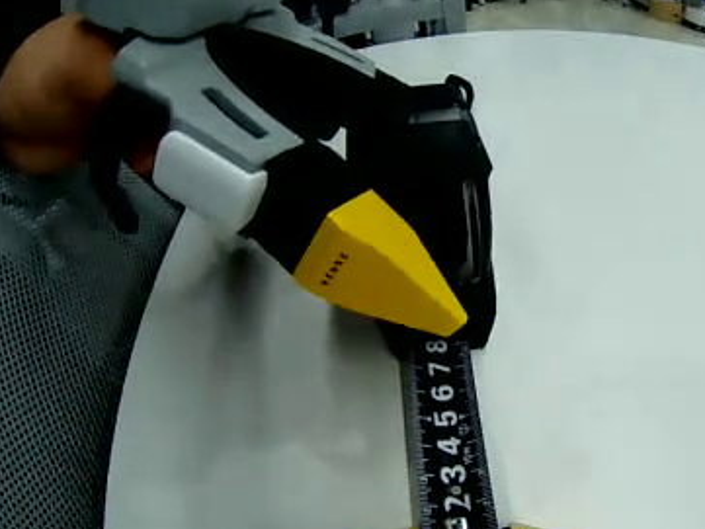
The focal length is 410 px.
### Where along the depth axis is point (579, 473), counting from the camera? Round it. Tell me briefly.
The depth is 11 cm.

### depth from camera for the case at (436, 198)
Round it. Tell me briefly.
The depth is 12 cm.

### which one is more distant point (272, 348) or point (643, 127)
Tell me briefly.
Point (643, 127) is the more distant one.

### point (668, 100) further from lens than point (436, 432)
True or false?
True

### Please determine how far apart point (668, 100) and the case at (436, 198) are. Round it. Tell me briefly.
They're about 31 cm apart.

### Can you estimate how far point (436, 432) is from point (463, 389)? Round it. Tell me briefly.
Best guess: 2 cm.

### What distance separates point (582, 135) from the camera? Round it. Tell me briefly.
The depth is 24 cm.

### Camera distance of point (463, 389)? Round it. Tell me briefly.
Roughly 13 cm.

